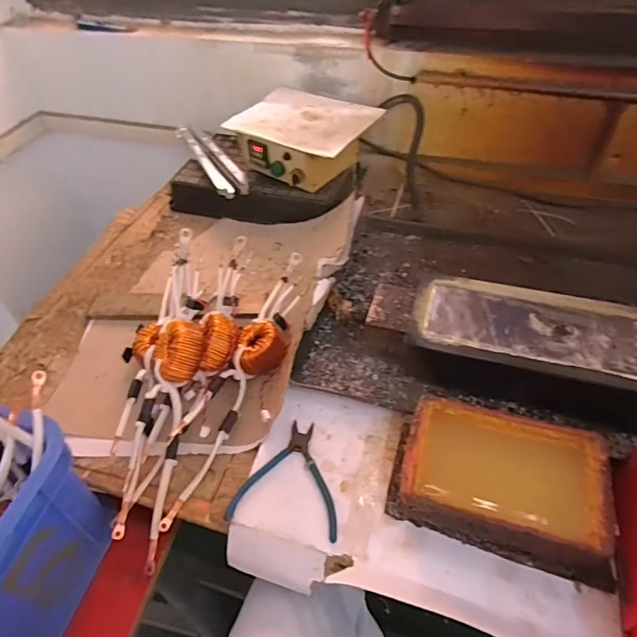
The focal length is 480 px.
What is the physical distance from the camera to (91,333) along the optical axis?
772 millimetres

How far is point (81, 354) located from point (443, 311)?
1.797ft

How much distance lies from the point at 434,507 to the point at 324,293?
349 mm

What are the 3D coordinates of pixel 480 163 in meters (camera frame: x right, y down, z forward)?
(0.331, -0.317, 0.987)

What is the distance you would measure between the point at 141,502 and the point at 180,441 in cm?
8.3

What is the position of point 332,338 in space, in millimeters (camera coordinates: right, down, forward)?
(21, 30, 715)

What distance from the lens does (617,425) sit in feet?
1.938

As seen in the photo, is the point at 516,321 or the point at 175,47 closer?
the point at 516,321

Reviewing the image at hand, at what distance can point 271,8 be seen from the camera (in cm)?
96.5

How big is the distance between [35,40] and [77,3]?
140 mm

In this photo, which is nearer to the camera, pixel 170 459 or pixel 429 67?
pixel 170 459

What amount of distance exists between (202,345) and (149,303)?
191 mm

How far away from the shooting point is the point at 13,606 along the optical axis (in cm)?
46.8

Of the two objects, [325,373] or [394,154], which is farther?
[394,154]

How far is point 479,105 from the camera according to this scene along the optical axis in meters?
0.914

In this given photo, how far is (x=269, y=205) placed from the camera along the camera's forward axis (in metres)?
0.919

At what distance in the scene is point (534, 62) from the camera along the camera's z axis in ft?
2.769

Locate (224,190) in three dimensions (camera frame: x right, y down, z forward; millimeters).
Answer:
(-174, -235, 887)

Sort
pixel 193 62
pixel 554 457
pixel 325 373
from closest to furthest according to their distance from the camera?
pixel 554 457
pixel 325 373
pixel 193 62

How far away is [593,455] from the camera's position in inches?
20.22

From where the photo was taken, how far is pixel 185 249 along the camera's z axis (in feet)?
2.304

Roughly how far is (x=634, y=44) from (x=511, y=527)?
0.799 m

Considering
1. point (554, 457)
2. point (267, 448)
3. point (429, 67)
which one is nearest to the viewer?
point (554, 457)
